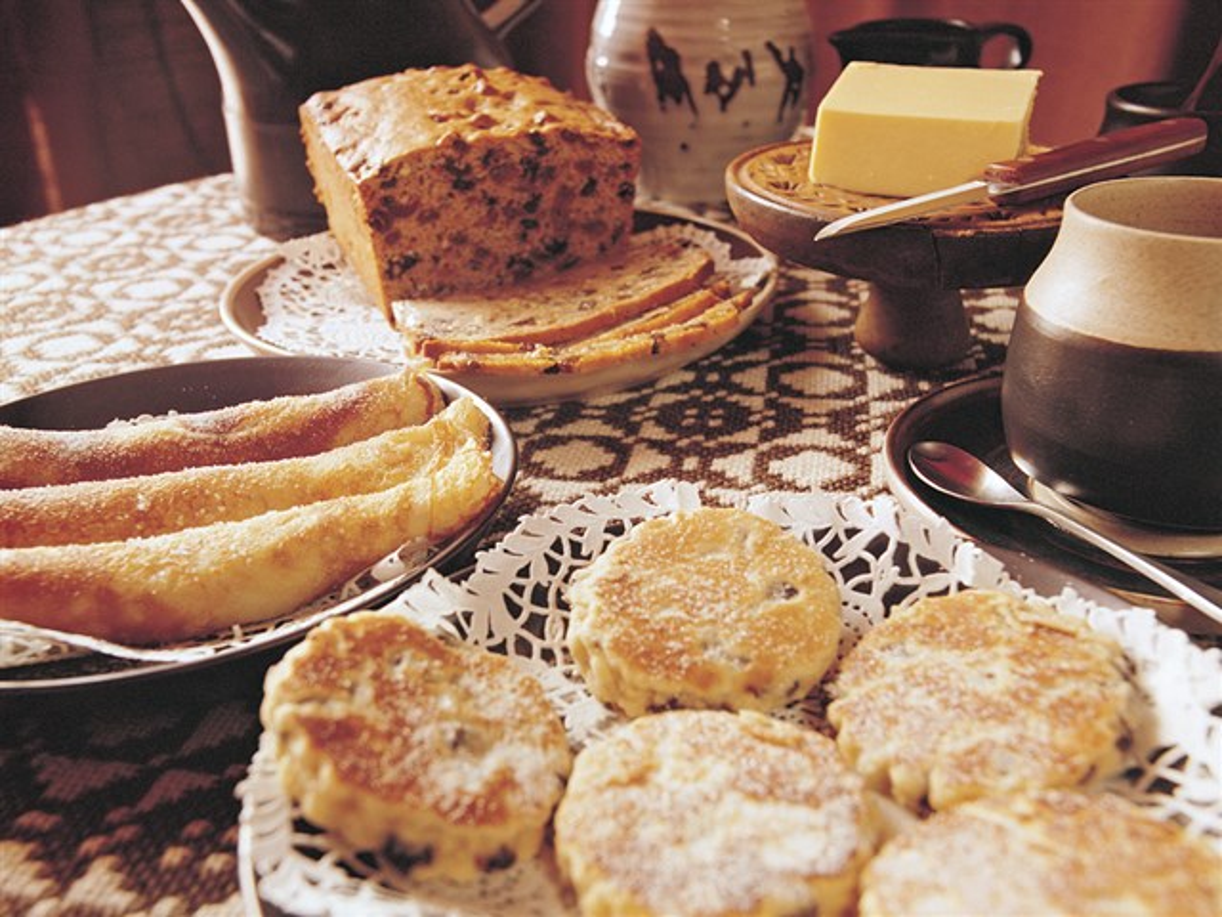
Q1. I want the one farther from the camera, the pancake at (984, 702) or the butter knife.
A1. The butter knife

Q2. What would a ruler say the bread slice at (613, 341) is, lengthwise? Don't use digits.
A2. Five inches

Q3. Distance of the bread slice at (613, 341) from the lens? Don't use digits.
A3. Twenty-six inches

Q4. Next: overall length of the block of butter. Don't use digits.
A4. Four inches

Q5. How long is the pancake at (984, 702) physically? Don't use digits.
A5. Three inches

